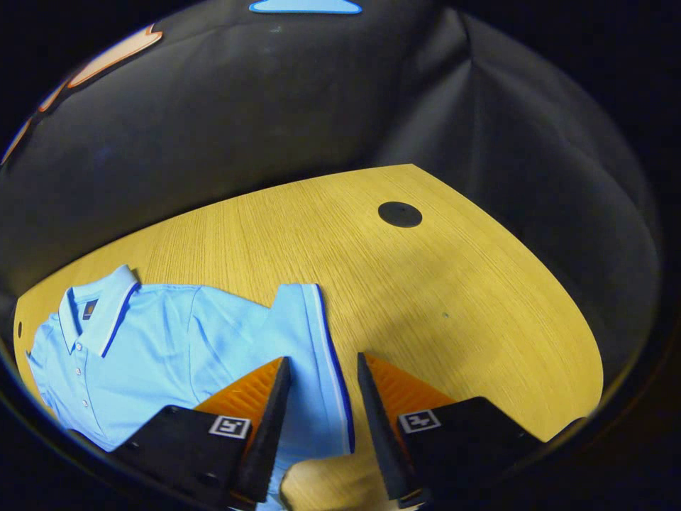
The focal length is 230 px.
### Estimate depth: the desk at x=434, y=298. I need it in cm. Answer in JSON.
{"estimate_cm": 16.6}

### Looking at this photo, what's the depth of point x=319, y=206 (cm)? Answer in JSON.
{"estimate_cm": 25.1}

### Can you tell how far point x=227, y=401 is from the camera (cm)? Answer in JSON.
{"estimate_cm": 7.4}

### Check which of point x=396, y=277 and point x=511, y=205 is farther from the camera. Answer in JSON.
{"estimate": "point x=511, y=205"}

